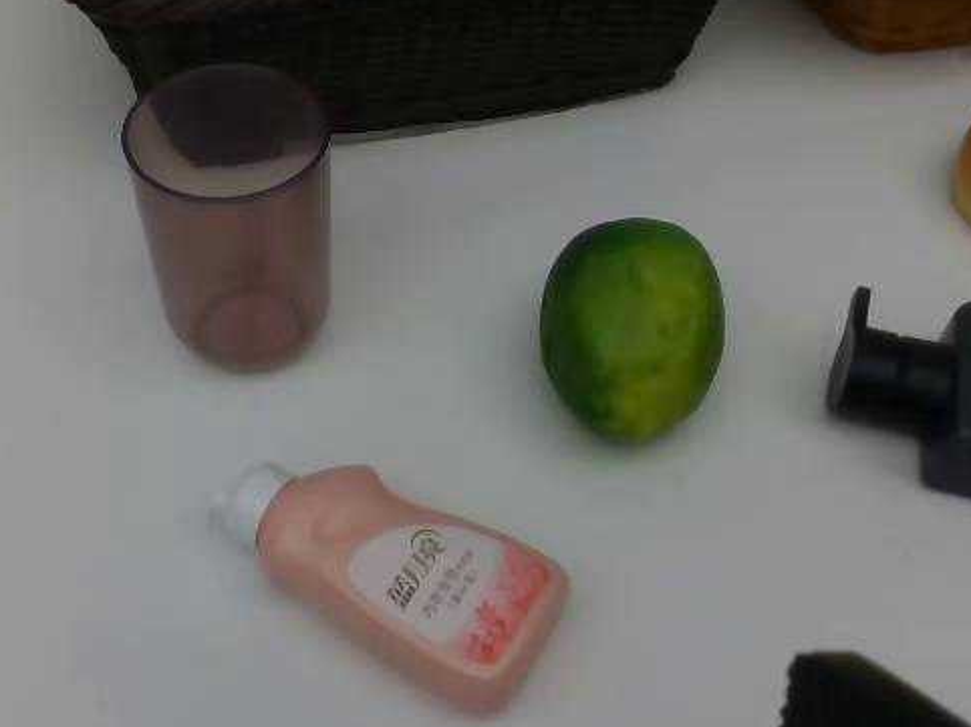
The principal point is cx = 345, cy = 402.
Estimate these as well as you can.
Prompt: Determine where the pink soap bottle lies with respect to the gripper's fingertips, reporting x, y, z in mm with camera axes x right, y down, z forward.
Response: (27, 29, 250)

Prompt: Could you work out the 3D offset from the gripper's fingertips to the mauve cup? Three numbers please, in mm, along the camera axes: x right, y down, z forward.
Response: (-45, -123, 310)

